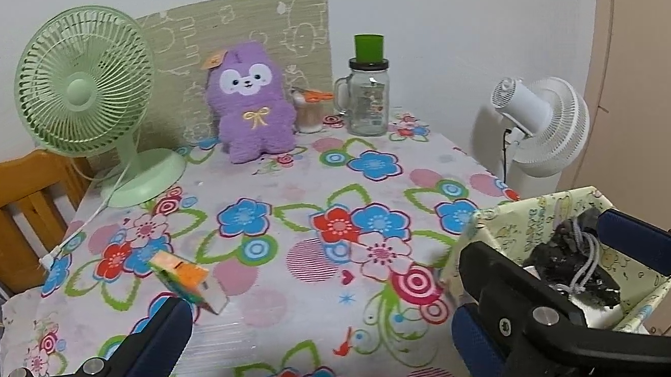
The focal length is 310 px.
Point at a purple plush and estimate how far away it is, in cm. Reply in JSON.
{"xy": [253, 102], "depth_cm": 49.2}
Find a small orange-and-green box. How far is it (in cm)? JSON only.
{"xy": [186, 280], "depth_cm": 25.8}
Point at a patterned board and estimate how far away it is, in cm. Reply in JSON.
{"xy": [234, 17], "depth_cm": 49.6}
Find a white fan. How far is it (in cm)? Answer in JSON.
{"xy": [541, 125], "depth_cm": 63.5}
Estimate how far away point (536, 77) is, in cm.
78.2
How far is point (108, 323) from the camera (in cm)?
27.4
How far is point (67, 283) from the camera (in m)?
0.31
